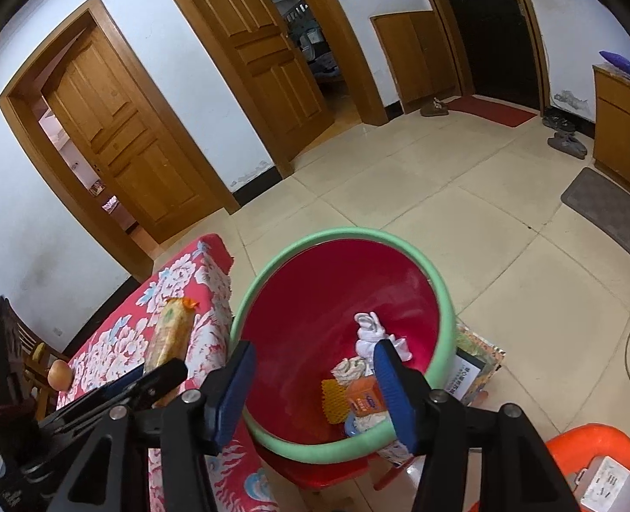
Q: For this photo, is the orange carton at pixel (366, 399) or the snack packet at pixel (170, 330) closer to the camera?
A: snack packet
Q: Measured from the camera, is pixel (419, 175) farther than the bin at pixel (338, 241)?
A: Yes
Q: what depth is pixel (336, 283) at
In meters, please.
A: 0.357
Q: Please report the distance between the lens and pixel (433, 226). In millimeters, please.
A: 972
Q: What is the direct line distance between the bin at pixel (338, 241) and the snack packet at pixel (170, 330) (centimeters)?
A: 20.8
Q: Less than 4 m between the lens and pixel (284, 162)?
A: Yes
